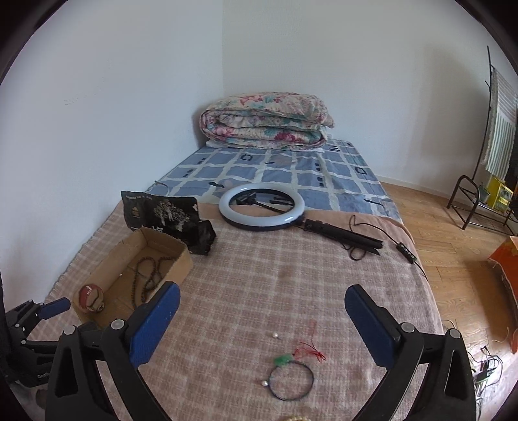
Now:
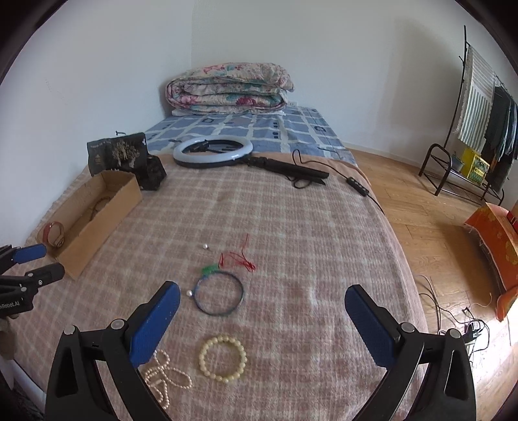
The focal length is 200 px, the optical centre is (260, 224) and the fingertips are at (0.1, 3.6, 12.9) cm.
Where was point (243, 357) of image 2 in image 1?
out of view
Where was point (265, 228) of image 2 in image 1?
[330, 313]
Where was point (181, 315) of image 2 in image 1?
[257, 401]
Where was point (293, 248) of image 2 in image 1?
[355, 333]
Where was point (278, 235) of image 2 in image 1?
[342, 320]
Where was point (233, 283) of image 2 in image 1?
[304, 372]
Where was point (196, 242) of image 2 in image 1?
[264, 329]
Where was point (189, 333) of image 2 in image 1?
[266, 416]
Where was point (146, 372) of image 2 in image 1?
out of view
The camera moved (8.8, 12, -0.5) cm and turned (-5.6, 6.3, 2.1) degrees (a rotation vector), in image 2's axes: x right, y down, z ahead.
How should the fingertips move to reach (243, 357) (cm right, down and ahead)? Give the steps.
In image 1: out of view, so can't triangulate
Depth ≈ 20.6 cm
Right of the camera ≈ -2.1 cm
Down from the camera ≈ 16.3 cm
Offset = (right, down, depth) - fingertips = (-2.1, 16.3, 20.6) - (0.1, 3.6, 12.9) = (-2.2, 12.7, 7.7) cm
Is that point where the fingertips would close? no
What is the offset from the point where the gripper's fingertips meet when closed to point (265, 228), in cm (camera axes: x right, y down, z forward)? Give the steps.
In image 1: (330, 313)
Lens distortion: too large to triangulate
Depth ≈ 36.0 cm
Right of the camera = (x - centre x) × depth / focal length = (265 - 260) × 36.0 / 200 = 0.9 cm
Down from the camera = (y - centre y) × depth / focal length = (228 - 224) × 36.0 / 200 = 0.7 cm
Offset = (right, down, depth) - fingertips = (0.9, 0.7, 36.0) - (0.1, 3.6, 12.9) = (0.8, -2.9, 23.1) cm
Is that point where the fingertips would close? no
